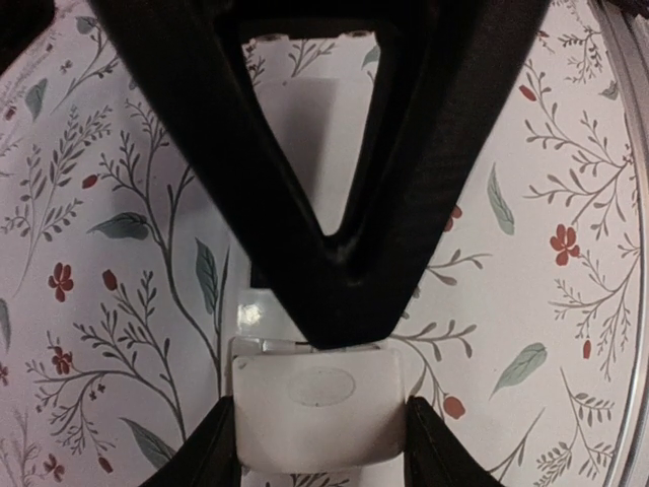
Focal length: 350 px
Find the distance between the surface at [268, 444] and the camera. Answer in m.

Measured from the camera, the surface at [268, 444] is 0.082m away.

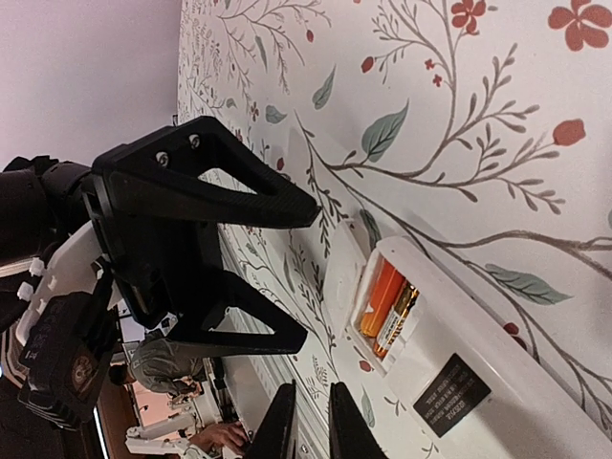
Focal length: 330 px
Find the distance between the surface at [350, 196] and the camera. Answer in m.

Measured from the camera, the surface at [350, 196] is 0.150m away.

